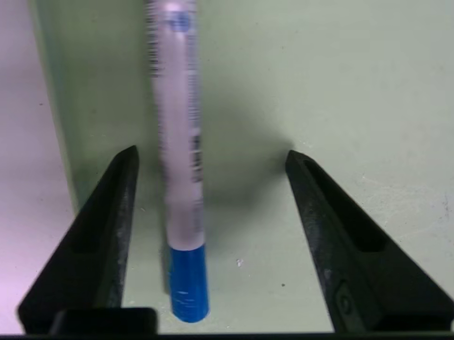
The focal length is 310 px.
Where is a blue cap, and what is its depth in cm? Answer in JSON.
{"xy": [187, 270], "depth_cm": 12.8}
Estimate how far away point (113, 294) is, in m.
0.084
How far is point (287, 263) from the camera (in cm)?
13.9
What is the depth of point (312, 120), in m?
0.117
